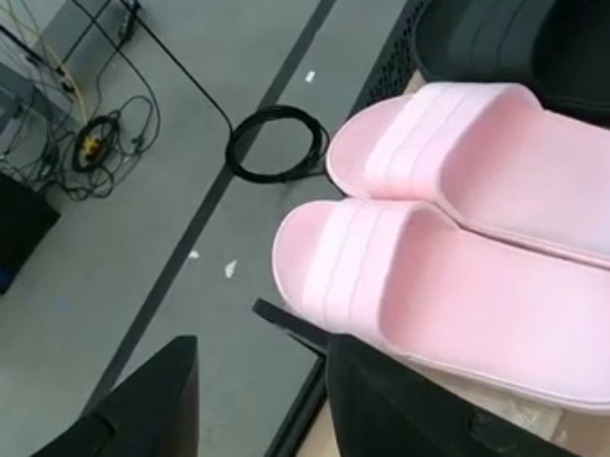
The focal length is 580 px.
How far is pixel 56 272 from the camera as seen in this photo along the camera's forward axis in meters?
2.248

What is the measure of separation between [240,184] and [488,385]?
1.662 metres

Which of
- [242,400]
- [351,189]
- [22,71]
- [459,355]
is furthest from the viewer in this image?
[22,71]

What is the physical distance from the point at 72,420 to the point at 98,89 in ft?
5.114

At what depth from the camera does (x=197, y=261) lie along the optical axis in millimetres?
1914

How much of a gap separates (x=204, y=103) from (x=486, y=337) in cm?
204.4

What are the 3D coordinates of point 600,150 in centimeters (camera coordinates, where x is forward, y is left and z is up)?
(37.1, -16.7, 4.5)

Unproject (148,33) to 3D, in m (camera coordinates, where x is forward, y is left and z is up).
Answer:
(2.654, 0.730, 0.909)

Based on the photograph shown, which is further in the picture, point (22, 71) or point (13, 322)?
point (22, 71)

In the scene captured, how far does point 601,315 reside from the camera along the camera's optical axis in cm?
32.9

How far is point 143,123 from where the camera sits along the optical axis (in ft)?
7.830

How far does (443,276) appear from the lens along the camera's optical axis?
1.224ft

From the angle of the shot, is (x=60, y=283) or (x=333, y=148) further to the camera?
(x=60, y=283)

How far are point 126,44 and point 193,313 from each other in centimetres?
154.7

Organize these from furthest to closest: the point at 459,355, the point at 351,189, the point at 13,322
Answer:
the point at 13,322
the point at 351,189
the point at 459,355

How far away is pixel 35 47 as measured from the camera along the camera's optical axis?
2681 millimetres

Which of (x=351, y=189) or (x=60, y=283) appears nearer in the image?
(x=351, y=189)

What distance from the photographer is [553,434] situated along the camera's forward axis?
0.357 m

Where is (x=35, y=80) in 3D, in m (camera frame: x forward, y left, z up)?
(2.605, 1.274, 0.708)

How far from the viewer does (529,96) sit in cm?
38.9

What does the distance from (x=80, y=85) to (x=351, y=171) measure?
2.628m

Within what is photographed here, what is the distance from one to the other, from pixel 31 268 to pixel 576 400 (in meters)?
2.410

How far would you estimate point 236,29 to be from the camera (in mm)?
2347
